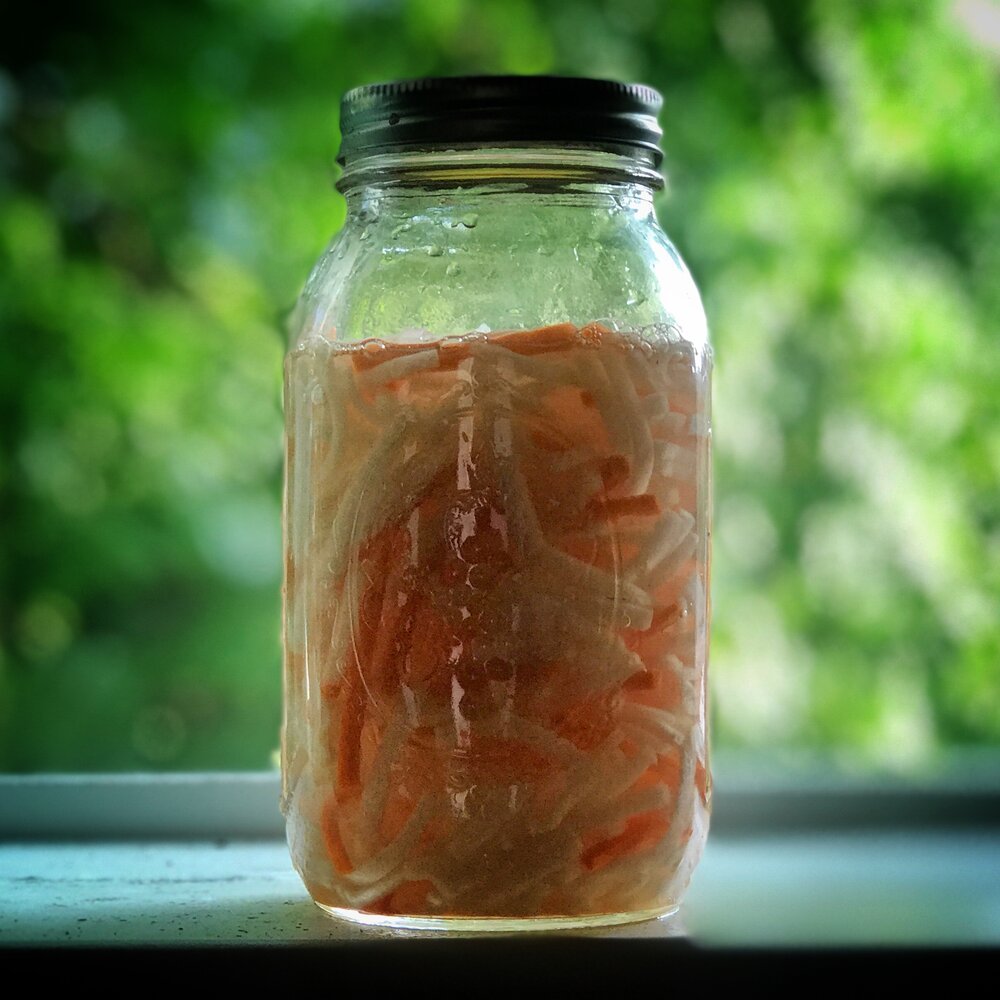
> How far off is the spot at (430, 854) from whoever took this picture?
483 mm
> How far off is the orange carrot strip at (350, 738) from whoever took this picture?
495 mm
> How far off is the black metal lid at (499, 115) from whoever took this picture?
492 mm
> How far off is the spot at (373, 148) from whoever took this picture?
508 mm
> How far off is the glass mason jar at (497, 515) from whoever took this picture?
484 mm
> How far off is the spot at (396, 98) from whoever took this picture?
499 mm
